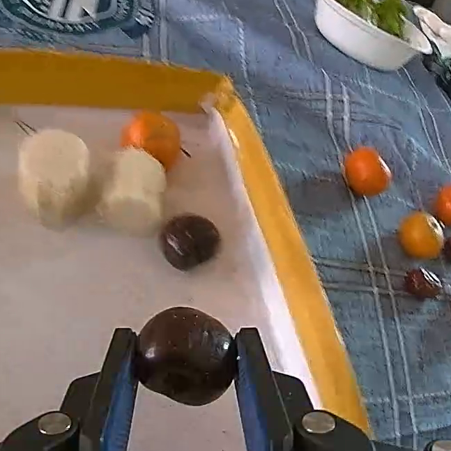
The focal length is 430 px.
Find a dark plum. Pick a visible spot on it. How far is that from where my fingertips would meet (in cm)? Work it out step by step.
Where the fingertips would meet: at (186, 339), depth ≈ 13.1 cm
Dark plum: at (186, 364), depth ≈ 10.6 cm
Forward = object depth − fingertip depth = 10.6 − 13.1 = -2.5 cm
Right of the fingertips ≈ 0.0 cm
Down from the fingertips ≈ 0.0 cm
Distance = √(forward² + right² + down²) = √((-2.5)² + 0.0² + 0.0²) = 2.5 cm
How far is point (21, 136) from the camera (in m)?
0.225
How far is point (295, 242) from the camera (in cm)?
20.8
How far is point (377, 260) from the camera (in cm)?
27.1
